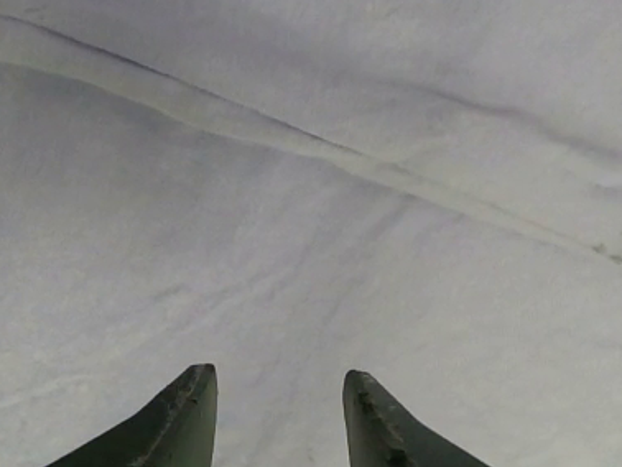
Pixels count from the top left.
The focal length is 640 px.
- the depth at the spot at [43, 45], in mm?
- The spot at [43, 45] sits about 160 mm away.
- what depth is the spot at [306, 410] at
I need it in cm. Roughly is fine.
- 23 cm from the camera.
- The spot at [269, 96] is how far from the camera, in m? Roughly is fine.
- The spot at [269, 96] sits about 0.19 m away.
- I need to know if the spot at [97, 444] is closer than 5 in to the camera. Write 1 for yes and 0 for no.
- 1
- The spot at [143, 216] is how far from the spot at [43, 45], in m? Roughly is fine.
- That's roughly 0.05 m.
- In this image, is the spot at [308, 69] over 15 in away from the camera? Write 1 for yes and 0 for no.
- 0
